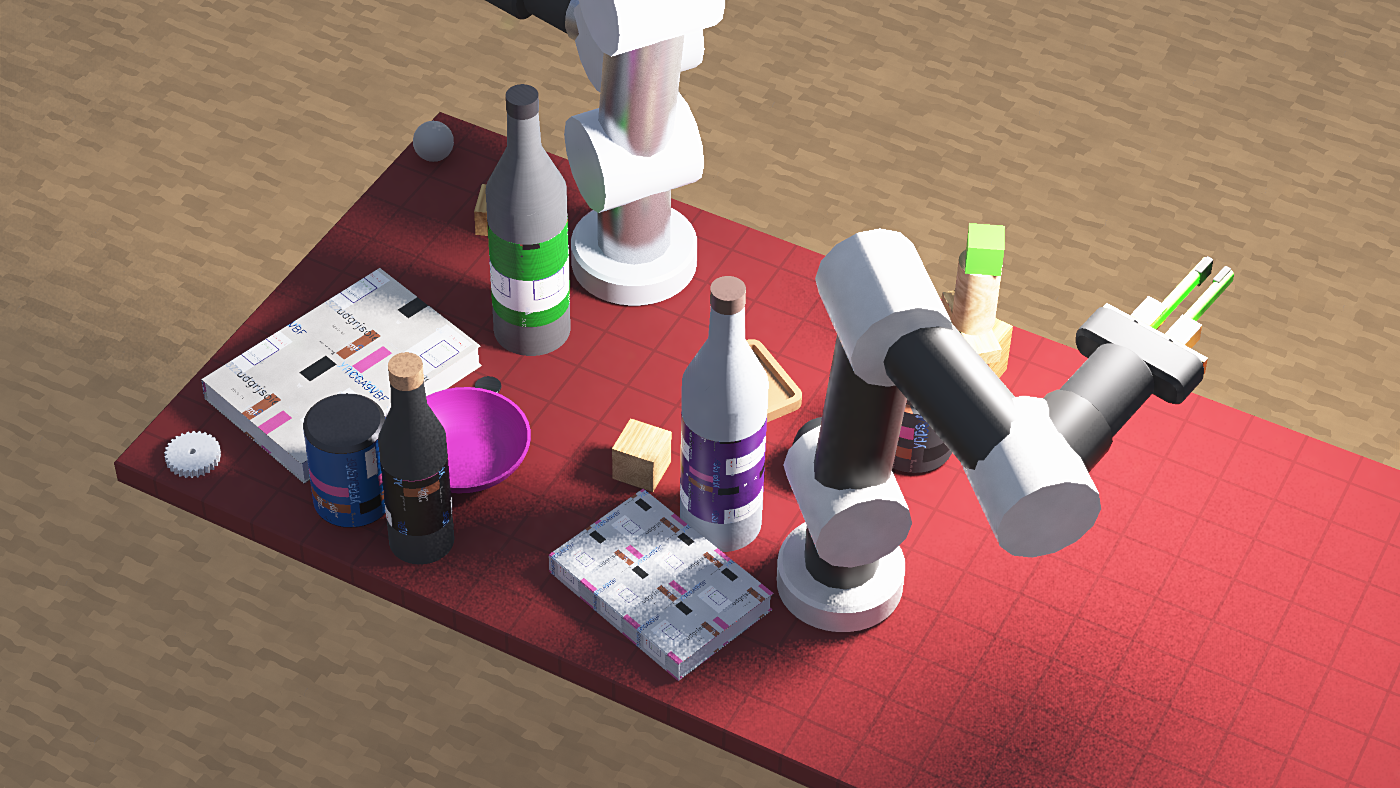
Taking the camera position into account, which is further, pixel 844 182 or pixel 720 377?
pixel 844 182

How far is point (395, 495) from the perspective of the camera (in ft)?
7.729

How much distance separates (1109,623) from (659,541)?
41.2 cm

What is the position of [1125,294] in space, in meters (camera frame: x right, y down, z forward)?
(0.628, -0.147, 3.918)

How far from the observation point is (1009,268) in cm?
395.3

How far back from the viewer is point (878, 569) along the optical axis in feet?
7.799

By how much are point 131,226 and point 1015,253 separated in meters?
1.327

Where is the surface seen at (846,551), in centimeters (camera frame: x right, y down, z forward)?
(12.7, 13.6, 229.8)

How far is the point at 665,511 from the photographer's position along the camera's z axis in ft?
7.988

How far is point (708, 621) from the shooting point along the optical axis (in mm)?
2347

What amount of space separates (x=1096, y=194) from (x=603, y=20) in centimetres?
182.4

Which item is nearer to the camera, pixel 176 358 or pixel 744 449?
pixel 744 449

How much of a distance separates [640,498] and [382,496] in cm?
23.7

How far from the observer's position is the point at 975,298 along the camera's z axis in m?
2.487

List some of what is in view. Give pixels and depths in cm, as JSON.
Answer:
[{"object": "bottle", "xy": [415, 468], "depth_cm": 232.3}, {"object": "cylinder", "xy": [974, 300], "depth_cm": 248.9}]

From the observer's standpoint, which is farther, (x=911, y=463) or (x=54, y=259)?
(x=54, y=259)

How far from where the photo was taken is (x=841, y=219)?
4.021 metres

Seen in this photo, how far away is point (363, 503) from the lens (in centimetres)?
242.2
